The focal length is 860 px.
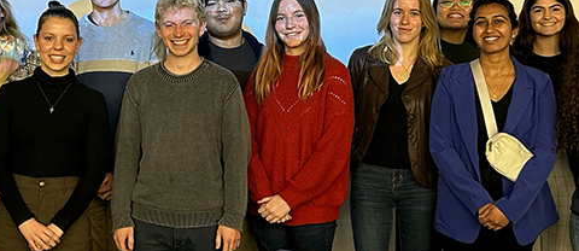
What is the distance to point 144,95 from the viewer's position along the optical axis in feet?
10.4

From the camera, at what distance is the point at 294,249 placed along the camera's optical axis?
349 cm

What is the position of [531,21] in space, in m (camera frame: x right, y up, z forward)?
(1.07, 0.47, 3.93)

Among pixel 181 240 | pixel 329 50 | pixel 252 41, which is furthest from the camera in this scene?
pixel 329 50

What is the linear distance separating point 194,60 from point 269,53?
1.26 feet

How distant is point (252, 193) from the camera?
346 centimetres

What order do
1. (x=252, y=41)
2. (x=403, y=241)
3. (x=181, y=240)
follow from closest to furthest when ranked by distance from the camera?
1. (x=181, y=240)
2. (x=403, y=241)
3. (x=252, y=41)

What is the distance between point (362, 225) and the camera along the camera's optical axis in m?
3.69

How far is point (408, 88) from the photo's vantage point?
360 centimetres

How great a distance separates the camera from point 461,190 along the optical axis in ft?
11.0

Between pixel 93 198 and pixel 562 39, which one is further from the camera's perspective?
pixel 562 39

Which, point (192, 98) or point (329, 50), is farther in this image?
point (329, 50)

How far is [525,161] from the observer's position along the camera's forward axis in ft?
11.0

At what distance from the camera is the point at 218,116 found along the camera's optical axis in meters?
3.16

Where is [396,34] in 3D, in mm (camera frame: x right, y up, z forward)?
(448, 387, 3686)

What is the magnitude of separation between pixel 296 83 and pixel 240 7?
102cm

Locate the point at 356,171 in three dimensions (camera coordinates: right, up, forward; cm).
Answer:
(28, -20, 372)

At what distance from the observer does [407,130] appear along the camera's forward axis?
3.60 metres

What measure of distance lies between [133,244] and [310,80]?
0.94 meters

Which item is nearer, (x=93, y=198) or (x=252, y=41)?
(x=93, y=198)

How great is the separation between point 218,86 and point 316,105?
440 millimetres

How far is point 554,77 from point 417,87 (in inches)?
25.2

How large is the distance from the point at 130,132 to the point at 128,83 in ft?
0.64
